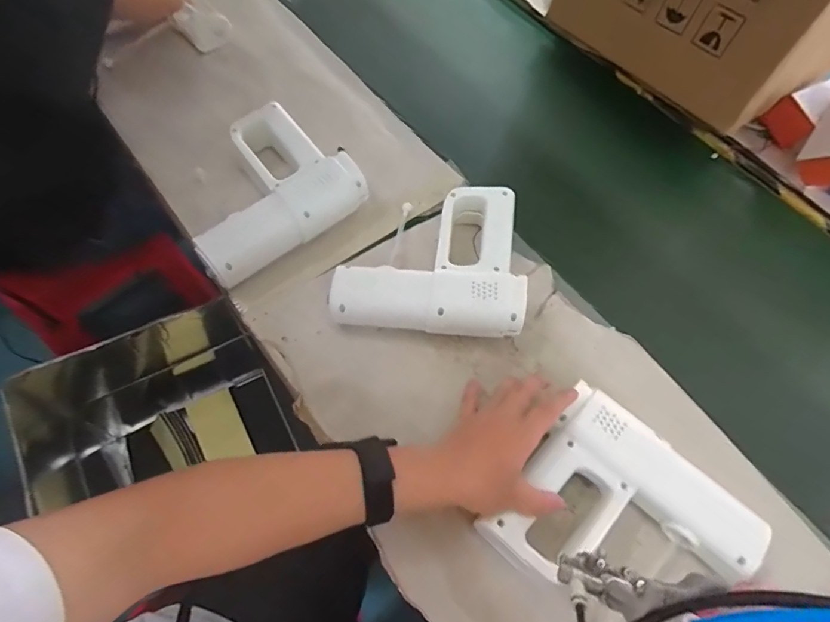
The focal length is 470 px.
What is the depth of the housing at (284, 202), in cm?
58.0
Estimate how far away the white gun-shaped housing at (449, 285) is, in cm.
54.4
